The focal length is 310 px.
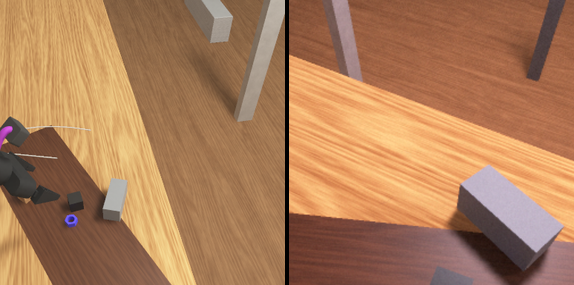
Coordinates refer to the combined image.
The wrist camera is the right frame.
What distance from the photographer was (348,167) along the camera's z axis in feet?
1.201

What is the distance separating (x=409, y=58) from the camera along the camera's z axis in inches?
86.63

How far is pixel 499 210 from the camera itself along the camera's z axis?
27.7 centimetres

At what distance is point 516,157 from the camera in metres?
0.382

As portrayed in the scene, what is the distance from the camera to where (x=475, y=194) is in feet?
0.950

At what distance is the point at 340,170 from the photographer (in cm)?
36.2
